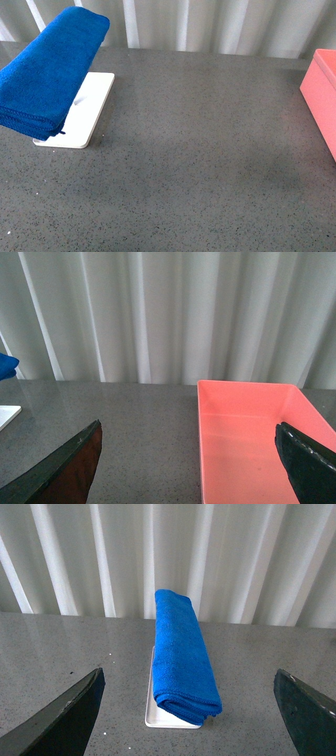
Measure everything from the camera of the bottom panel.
Q1. Is the towel seen at (x=181, y=656) inside 20 cm of the manipulator's finger tips?
A1. No.

